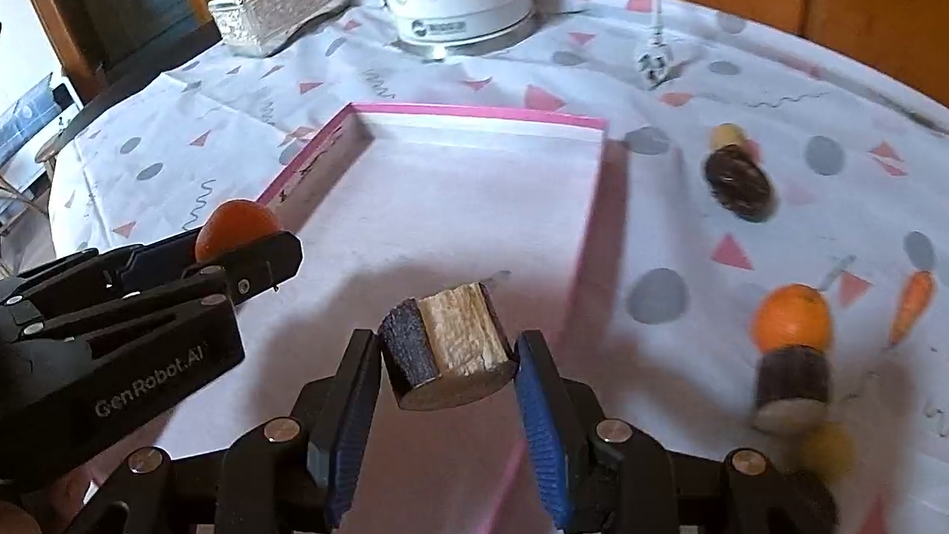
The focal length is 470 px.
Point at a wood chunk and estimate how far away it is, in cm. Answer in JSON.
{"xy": [449, 346], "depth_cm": 11.0}
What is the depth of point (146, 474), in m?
0.059
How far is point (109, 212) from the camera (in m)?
0.362
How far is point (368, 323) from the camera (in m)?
0.225
